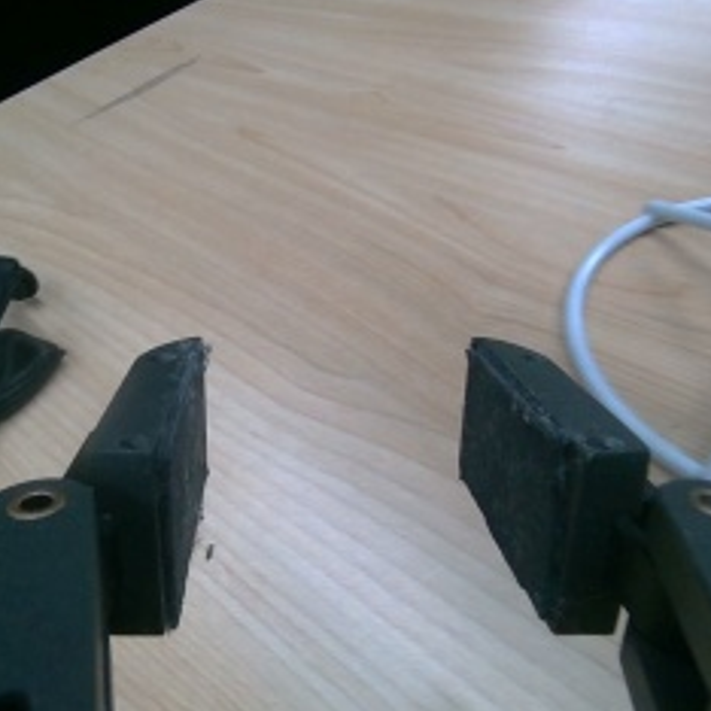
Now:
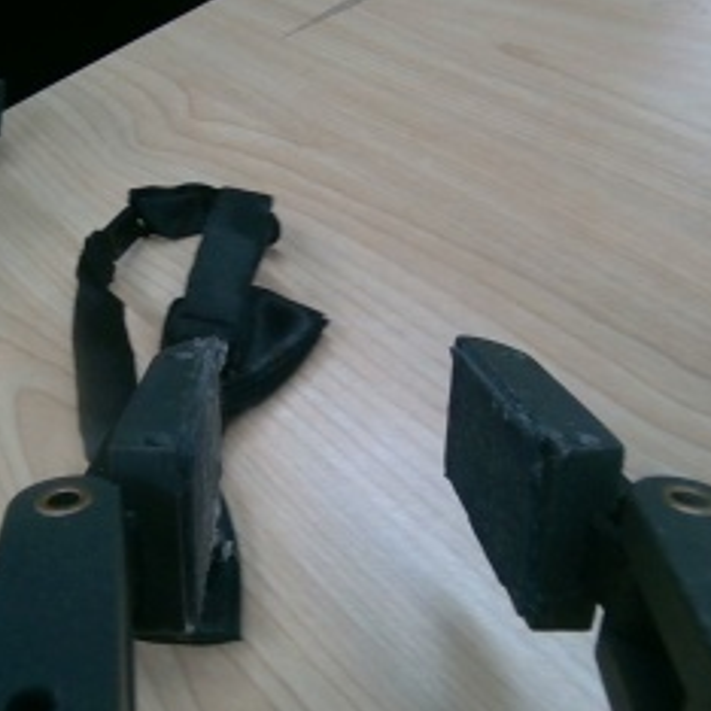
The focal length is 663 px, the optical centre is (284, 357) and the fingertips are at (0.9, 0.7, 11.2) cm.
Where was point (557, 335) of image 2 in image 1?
[231, 349]
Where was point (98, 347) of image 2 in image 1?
out of view
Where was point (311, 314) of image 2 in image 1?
[49, 347]
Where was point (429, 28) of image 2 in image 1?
[187, 116]
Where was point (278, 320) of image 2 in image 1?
[24, 353]
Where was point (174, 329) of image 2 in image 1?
out of view
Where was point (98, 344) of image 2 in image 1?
out of view
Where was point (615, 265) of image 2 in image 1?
[281, 295]
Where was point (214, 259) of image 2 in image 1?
out of view
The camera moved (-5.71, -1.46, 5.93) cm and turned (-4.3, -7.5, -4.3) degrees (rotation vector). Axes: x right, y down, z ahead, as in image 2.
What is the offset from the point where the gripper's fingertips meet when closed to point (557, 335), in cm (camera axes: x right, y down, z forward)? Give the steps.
In image 1: (231, 349)
Lens distortion: small
Corrected for the turn = (231, 349) rotated by (4.3, 7.5, 4.3) degrees = (320, 298)
Disparity in x = 320 - 557 = -237 px
Pixels from centre = 320 - 284 = 36 px
Depth = (focal length · move right - pixels from centre · move ahead) / disparity = (663 · (-5.71) - 36 · 5.93) / (-237) = (-3785.73 - 213.48) / (-237) = -3999.21 / (-237) = 16.9 cm
Right of the camera = (x - centre x) · depth / focal length = (557 - 284) · 16.9 / 663 = 7.0 cm
Down from the camera = (y - centre y) · depth / focal length = (335 - 357) · 16.9 / 663 = -0.6 cm
From the fingertips = (right, down, depth) - fingertips = (7.0, -0.6, 16.9) - (0.9, 0.7, 11.2) = (6.1, -1.3, 5.7) cm
Between the fingers? no
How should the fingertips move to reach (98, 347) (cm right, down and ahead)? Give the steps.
In image 1: out of view, so can't triangulate
Depth by eye ≈ 16.1 cm
Right of the camera = (x - centre x) · depth / focal length = (98 - 284) · 16.1 / 663 = -4.5 cm
Down from the camera = (y - centre y) · depth / focal length = (347 - 357) · 16.1 / 663 = -0.2 cm
From the fingertips = (right, down, depth) - fingertips = (-4.5, -0.2, 16.1) - (0.9, 0.7, 11.2) = (-5.4, -0.9, 4.9) cm
Between the fingers? no
